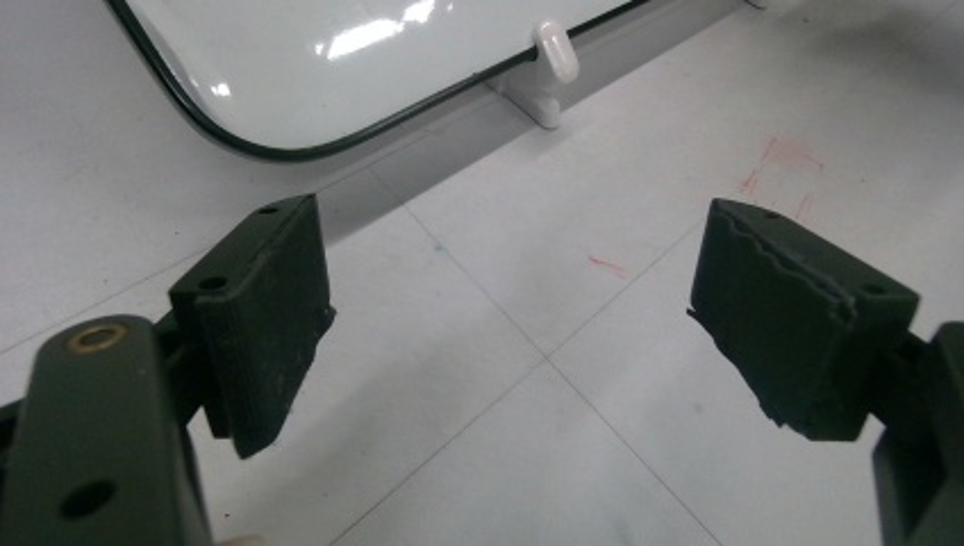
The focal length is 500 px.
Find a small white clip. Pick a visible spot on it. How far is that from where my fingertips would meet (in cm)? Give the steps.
Where the fingertips would meet: at (504, 251), depth ~ 10.8 cm
Small white clip: at (530, 80), depth ~ 18.9 cm
Ahead = object depth - fingertip depth = 18.9 - 10.8 = 8.1 cm
Right of the fingertips ~ 1.4 cm
Down from the fingertips ~ -6.9 cm
Total distance = sqrt(ahead**2 + right**2 + down**2) = sqrt(8.1**2 + 1.4**2 + (-6.9)**2) = 10.7 cm
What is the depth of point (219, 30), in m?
0.124
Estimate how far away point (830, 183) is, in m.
0.209
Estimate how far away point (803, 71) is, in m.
0.248
